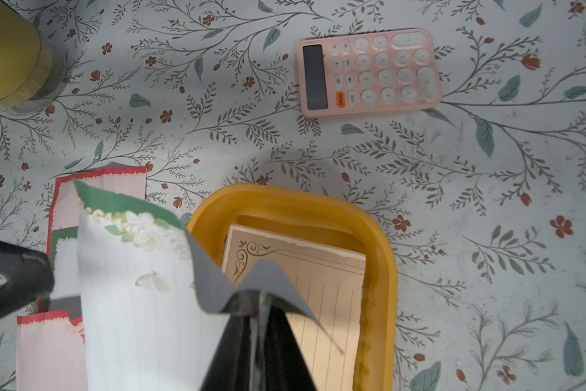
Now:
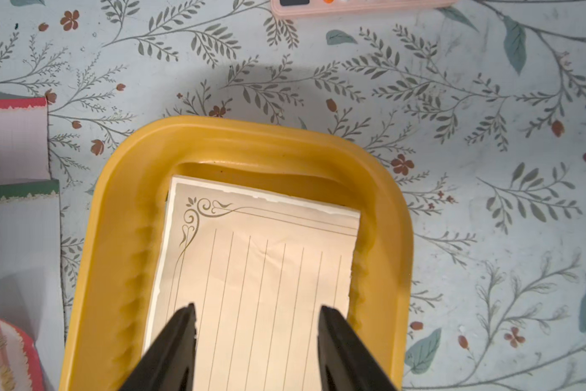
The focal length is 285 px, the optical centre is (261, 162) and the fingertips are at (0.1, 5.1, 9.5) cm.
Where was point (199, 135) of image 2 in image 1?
[251, 196]
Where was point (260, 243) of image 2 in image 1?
[292, 277]
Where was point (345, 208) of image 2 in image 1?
[354, 252]
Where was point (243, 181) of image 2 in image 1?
[280, 230]
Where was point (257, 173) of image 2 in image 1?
[290, 225]
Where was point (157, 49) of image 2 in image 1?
[222, 136]
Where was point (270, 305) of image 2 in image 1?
[299, 326]
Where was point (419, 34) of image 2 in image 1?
[410, 128]
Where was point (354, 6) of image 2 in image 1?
[360, 109]
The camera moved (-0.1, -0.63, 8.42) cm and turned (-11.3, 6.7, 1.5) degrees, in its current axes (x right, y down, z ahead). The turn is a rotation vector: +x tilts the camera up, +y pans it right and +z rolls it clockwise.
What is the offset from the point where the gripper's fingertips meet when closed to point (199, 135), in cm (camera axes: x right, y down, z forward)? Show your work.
Same point in image 1: (251, 196)
Lens distortion: small, but non-square pixels can throw off triangulation
Estimated depth ≈ 16.3 cm
Right of the camera = (x - centre x) · depth / focal length = (199 - 261) · 16.3 / 285 = -3.5 cm
Down from the camera = (y - centre y) · depth / focal length = (135 - 162) · 16.3 / 285 = -1.5 cm
Offset = (right, down, depth) - fingertips = (-3.5, -1.5, 16.3) - (0.1, 5.1, 9.5) = (-3.6, -6.6, 6.8) cm
Would closing now pinch that exact spot? no
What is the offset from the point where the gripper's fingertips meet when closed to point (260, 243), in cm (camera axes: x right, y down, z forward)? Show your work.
Same point in image 1: (292, 277)
Lens distortion: small, but non-square pixels can throw off triangulation
Estimated depth ≈ 19.4 cm
Right of the camera ≈ -0.1 cm
Down from the camera ≈ 5.1 cm
Offset = (right, down, depth) - fingertips = (-0.1, 5.1, 19.4) - (0.1, 5.1, 9.5) = (-0.2, 0.0, 9.9) cm
Would closing now pinch that exact spot? no
